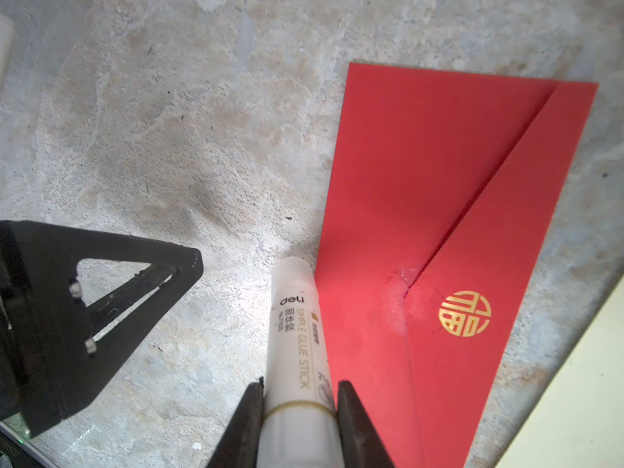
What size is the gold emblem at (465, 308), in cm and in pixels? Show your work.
Real span ≈ 2.5 cm
Endpoints: (465, 290), (465, 336)
Span in pixels = 336 - 290 = 46 px
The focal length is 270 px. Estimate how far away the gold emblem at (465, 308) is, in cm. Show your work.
Depth = focal length * real span / span in pixels = 270 * 2.5 / 46 = 14.7 cm
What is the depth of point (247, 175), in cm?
17.0
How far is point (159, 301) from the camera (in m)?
0.134
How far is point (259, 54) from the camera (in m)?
0.155
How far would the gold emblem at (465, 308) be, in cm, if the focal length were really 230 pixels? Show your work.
Depth = focal length * real span / span in pixels = 230 * 2.5 / 46 = 12.5 cm
